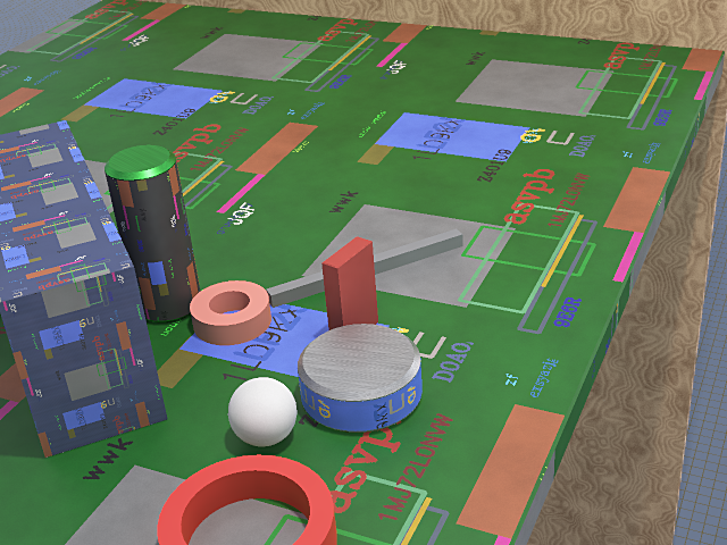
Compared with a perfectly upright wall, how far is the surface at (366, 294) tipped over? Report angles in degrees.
0
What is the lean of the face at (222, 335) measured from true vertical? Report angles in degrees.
0
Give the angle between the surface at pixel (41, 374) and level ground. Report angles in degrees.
90
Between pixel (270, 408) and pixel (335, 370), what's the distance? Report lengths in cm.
5.6
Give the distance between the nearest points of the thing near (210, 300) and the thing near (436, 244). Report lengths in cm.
0.4
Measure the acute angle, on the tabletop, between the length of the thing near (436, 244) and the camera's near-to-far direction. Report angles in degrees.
66
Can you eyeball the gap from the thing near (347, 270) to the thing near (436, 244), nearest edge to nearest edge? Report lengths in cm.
5.0
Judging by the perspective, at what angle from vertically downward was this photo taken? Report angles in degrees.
57
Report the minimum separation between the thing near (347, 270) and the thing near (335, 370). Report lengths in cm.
1.2
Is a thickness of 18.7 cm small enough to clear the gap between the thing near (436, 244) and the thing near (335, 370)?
no
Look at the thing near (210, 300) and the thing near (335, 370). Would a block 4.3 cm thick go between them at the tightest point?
yes
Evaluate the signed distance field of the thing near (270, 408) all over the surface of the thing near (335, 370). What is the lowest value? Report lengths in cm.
1.0
